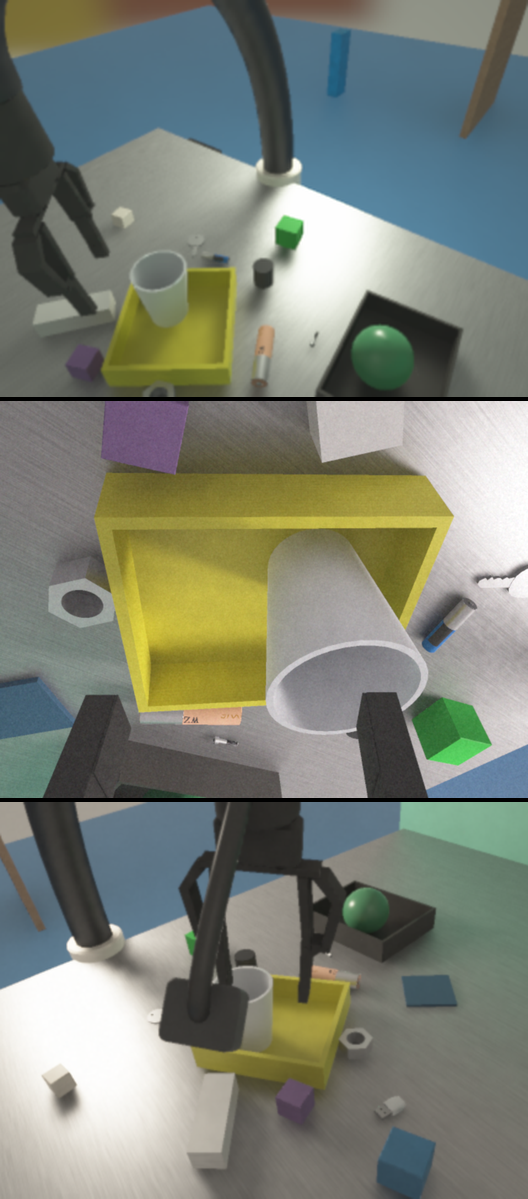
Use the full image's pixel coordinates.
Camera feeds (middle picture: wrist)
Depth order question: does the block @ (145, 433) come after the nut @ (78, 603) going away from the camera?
no
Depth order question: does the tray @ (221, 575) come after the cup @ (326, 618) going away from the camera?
yes
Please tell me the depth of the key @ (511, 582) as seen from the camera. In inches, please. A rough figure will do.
~11 inches
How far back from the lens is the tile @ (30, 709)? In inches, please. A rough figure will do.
~12 inches
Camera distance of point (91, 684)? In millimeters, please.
~308 millimeters
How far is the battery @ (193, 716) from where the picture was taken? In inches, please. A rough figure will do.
~12 inches
